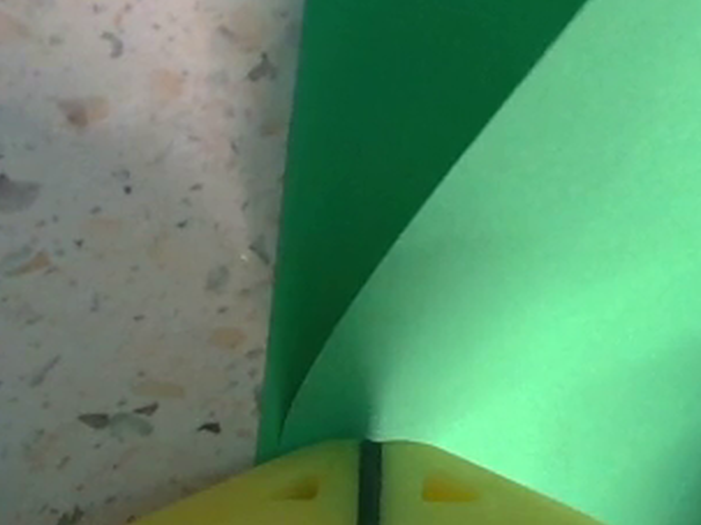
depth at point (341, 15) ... 69 millimeters
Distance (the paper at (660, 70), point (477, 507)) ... 44 millimeters
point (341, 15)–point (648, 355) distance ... 72 millimeters
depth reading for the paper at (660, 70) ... 85 millimeters
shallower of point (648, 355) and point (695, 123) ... point (695, 123)
